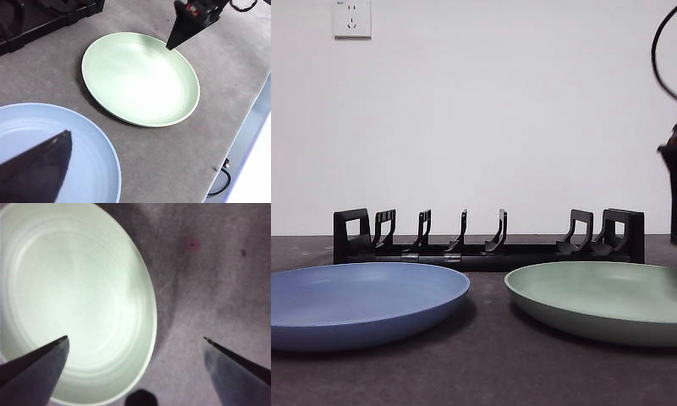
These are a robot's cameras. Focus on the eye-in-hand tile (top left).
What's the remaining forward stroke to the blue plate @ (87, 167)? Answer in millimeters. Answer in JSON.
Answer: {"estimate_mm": 200}
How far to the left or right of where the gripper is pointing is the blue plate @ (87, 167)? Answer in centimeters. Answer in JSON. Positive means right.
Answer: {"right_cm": -10.7}
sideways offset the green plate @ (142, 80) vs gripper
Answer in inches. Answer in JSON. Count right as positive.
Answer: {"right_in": -2.1}
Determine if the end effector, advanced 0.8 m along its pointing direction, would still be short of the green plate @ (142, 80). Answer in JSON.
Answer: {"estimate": false}
